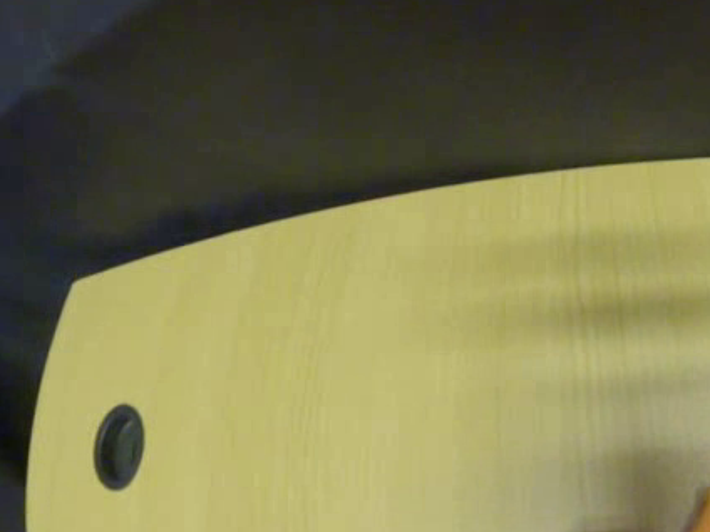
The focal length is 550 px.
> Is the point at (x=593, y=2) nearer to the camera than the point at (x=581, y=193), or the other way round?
The point at (x=593, y=2).
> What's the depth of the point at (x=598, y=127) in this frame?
About 25.3 cm.
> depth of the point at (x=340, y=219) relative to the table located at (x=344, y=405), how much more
About 9.2 cm.
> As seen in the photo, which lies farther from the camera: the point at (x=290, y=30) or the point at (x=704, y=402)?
The point at (x=290, y=30).
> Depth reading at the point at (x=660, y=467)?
About 17.9 cm.
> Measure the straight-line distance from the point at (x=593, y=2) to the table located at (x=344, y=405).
About 25.1 cm.
